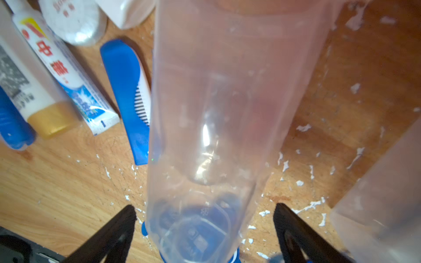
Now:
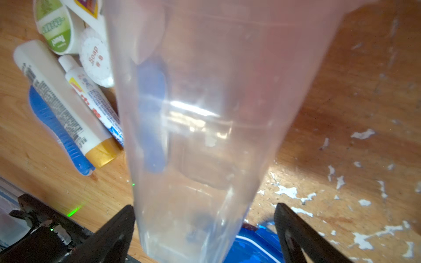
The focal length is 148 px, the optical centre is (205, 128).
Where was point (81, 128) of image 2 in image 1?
[27, 82]
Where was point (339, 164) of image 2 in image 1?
[286, 150]
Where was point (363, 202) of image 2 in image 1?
[299, 182]
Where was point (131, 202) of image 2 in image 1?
[79, 187]
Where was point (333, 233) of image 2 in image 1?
hidden
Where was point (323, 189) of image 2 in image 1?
[273, 171]
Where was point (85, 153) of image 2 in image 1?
[27, 115]
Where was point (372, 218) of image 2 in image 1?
[303, 195]
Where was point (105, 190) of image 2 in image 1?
[42, 172]
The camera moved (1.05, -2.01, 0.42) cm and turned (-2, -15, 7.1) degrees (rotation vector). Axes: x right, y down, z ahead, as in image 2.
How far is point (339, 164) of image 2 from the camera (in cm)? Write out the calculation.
Same point in image 1: (286, 150)
Lens distortion: small
With the camera's turn undone = (286, 150) rotated by (2, 15, -7.1) degrees = (348, 134)
Shift in y = 134 - 164 = -30 px
Pixels from centre = 134 - 128 = 6 px
Depth = (focal length * move down - pixels from centre * move ahead) / shift = (148 * (-2.01) - 6 * 0.42) / (-30) = (-297.48 - 2.52) / (-30) = -300 / (-30) = 10.0 cm
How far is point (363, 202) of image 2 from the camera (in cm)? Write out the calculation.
Same point in image 1: (299, 182)
Lens distortion: small, but non-square pixels can throw off triangulation
Depth: about 10.6 cm
